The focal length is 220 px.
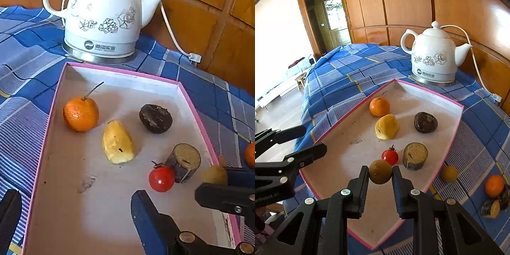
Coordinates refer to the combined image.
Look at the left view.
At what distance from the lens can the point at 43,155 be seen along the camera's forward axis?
0.586 feet

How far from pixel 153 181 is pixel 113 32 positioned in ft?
0.888

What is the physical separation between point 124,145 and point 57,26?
407 millimetres

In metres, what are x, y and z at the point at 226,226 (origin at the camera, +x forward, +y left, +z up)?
(0.188, -0.106, -0.096)

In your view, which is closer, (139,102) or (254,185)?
(254,185)

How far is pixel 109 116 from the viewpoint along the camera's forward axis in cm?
28.1

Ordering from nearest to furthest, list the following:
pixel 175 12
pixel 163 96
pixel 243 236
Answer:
pixel 243 236 < pixel 163 96 < pixel 175 12

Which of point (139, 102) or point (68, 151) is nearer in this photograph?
point (68, 151)

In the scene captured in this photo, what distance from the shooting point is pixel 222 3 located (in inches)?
17.27

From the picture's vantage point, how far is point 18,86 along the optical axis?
0.281 metres

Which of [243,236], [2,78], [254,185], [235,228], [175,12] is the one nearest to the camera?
[254,185]

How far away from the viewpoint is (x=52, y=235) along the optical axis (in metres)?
0.154

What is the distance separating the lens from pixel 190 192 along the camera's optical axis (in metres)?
0.229

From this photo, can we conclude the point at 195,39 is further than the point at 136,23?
Yes

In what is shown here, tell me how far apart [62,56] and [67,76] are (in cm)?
9.4

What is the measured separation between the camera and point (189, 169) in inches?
8.56

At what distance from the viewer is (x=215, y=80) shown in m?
0.500

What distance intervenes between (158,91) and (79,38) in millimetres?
172

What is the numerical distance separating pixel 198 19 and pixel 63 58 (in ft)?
1.154

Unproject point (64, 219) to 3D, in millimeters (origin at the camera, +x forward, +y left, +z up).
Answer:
(167, 51, -79)

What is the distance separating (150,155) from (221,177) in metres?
0.109

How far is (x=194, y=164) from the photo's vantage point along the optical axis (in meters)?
0.224

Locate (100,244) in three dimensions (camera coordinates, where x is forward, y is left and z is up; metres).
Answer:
(0.161, 0.019, -0.096)
